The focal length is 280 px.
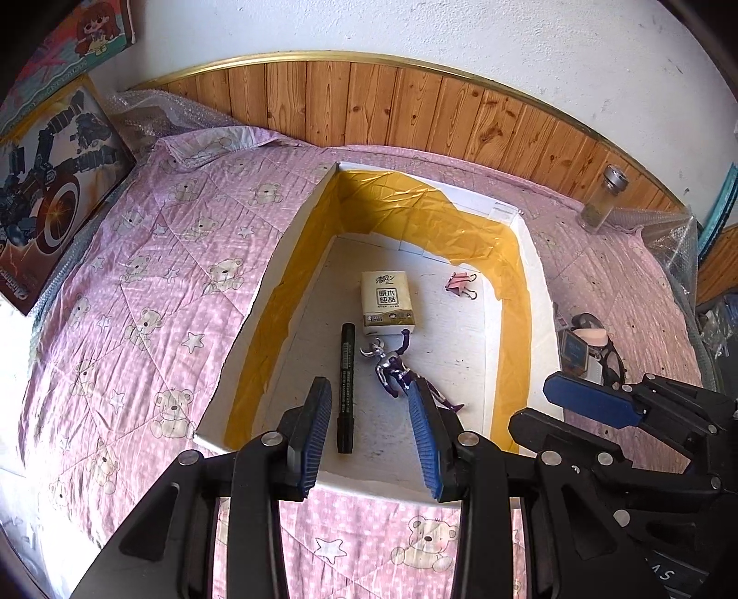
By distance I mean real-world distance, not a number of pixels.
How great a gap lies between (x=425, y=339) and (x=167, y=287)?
347 millimetres

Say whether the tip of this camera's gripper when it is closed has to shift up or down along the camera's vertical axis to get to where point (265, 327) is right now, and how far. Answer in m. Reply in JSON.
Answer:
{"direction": "up", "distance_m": 0.022}

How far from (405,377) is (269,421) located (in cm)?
14.0

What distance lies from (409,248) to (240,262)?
234mm

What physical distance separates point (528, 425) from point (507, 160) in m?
0.653

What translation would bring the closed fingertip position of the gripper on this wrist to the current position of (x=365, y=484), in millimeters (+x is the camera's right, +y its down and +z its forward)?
(-2, 57, 0)

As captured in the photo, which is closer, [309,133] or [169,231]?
[169,231]

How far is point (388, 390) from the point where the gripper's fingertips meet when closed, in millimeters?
146

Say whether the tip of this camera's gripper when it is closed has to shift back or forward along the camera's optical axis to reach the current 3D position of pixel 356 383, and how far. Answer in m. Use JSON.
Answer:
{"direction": "forward", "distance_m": 0.147}

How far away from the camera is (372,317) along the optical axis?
295 mm

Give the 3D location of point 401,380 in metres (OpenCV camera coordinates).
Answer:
(0.032, 0.068, 0.272)

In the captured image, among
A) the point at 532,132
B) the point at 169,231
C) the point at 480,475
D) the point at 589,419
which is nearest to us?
the point at 480,475

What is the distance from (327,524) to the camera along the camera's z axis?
19.8 centimetres

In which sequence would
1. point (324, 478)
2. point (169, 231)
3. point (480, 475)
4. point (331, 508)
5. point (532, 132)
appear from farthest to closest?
point (532, 132) > point (169, 231) > point (331, 508) > point (324, 478) > point (480, 475)

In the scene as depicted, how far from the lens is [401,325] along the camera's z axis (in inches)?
11.58

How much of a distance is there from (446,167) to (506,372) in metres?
0.498

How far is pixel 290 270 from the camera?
0.251 metres

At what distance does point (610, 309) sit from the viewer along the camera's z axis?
0.389 m

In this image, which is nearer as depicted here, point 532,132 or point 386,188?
point 386,188

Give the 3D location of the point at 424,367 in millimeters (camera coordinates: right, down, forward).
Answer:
(60, 59, 296)

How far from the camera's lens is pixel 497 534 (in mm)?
44

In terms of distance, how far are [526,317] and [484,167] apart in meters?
0.489

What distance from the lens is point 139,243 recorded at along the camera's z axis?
0.347 meters

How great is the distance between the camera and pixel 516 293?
0.268m

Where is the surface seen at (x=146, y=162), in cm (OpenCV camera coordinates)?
(-49.4, -33.3, 41.7)

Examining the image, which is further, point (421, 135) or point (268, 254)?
point (421, 135)

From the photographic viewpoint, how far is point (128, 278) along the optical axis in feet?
1.030
